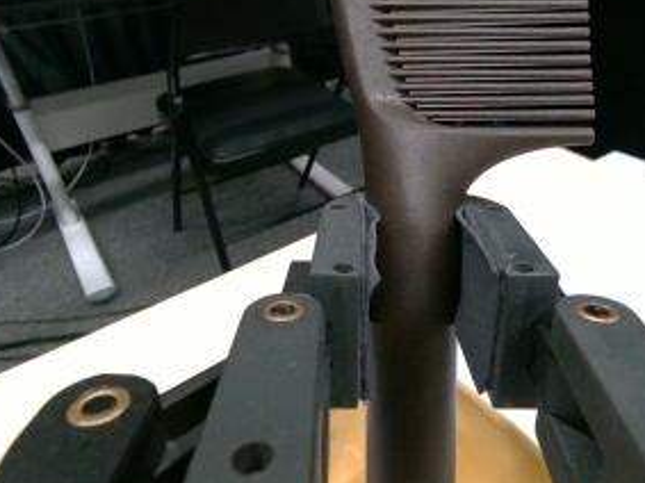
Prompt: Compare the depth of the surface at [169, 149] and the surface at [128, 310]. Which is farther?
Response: The surface at [169, 149] is farther.

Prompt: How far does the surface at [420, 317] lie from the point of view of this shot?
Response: I'd estimate 10 centimetres.

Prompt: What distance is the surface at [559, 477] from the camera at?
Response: I'd estimate 7 centimetres.

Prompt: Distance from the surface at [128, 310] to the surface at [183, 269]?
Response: 18 centimetres or so.

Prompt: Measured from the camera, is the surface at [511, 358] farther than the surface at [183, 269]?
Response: No

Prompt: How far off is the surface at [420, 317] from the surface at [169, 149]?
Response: I'd say 203 centimetres.

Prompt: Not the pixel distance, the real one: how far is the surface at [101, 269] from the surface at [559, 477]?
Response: 146 centimetres

